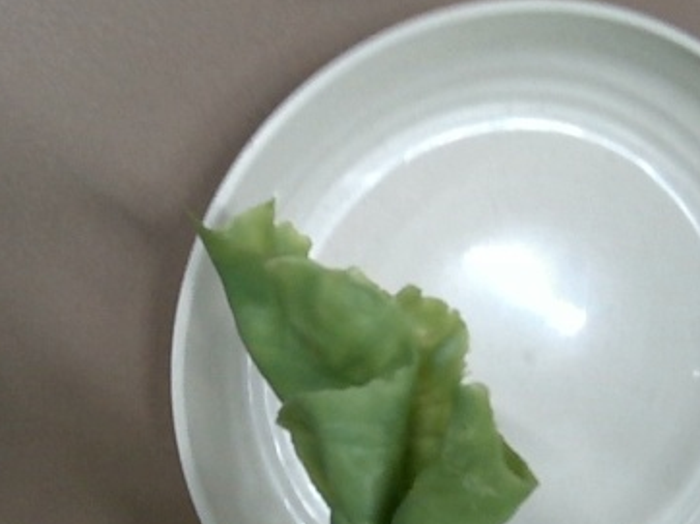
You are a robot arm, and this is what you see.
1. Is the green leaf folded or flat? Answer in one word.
folded
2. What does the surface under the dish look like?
plain brownish-grey surface
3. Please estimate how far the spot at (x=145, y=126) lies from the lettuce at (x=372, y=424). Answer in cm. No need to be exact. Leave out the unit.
12
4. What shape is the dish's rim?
round
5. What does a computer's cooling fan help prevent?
overheating
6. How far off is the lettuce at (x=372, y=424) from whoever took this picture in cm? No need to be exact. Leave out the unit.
12
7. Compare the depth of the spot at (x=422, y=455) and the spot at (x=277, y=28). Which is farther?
spot at (x=277, y=28)
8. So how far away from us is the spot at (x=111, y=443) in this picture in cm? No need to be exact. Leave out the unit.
21
